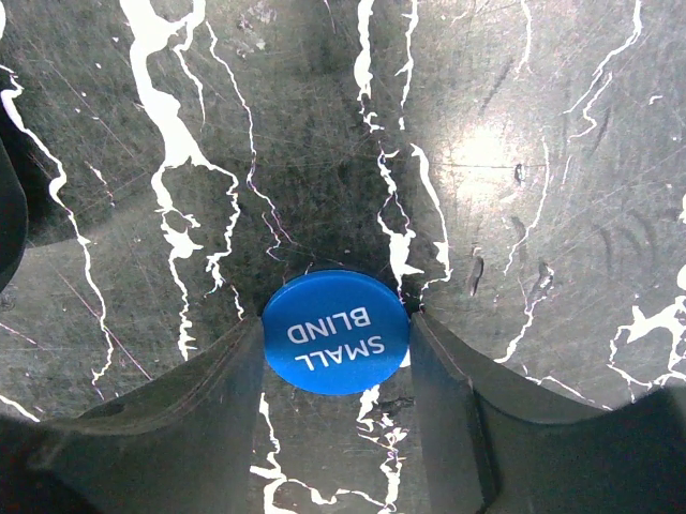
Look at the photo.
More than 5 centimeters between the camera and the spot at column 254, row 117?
yes
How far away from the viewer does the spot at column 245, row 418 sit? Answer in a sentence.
Its depth is about 10.9 centimeters.
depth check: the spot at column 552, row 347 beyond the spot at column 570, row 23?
yes
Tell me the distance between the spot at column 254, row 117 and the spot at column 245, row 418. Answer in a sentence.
They're about 7.5 centimeters apart.
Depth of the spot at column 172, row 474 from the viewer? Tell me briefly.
Estimated at 6.3 centimeters.
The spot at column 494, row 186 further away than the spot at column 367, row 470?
no
